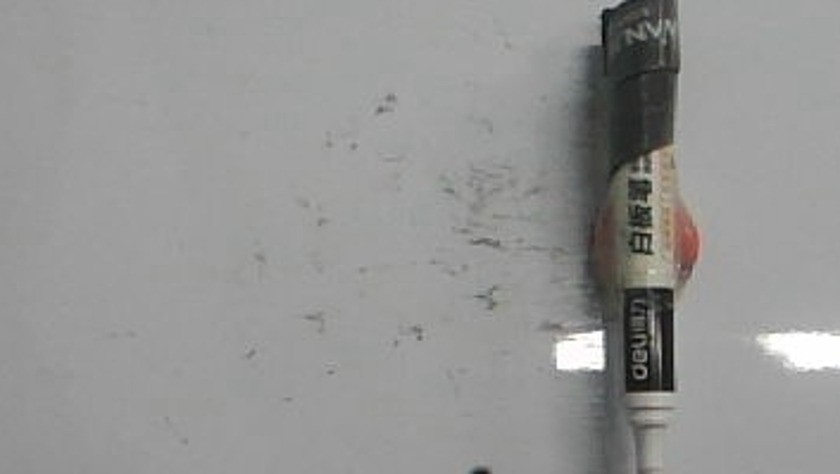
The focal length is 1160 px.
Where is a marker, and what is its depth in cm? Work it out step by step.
Location: (646, 284)
Edge pixels: (591, 252), (698, 252)
Size in pixels = 698 - 591 = 107 px
Physical size ≈ 3.0 cm
Distance = focal length * physical size / size in pixels = 1160 * 3.0 / 107 = 32.5 cm
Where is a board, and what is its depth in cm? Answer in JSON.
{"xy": [53, 94], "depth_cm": 34.3}
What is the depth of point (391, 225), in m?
0.341
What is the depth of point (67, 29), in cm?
34.5
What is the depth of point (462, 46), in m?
0.346
